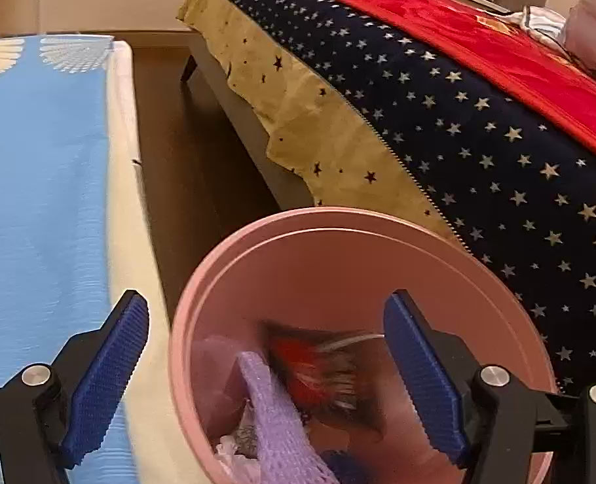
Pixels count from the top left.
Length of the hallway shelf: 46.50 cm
Is point <396, 306> further away from the camera than point <74, 248>?
no
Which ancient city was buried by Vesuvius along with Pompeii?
Herculaneum
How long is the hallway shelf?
46.50 cm
Could you estimate how far the pink bin at <333, 242> is from the camera, in centimetres?
31.1 centimetres
Next, the distance between point <484, 34> and the pink bin at <333, 242>. (in centimetres)
29.7 centimetres
Find the real distance, not the image one, between point <74, 248> and point <81, 320>. (in centimetres)
5.2 centimetres
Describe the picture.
A gripper is held over a pink bin containing a purple mesh item and a blurry red and dark object, with a light blue surface on the left and star-patterned fabric on the right.
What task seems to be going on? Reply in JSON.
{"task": "dropping an item into a bin"}
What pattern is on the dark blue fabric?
Small, light-colored stars
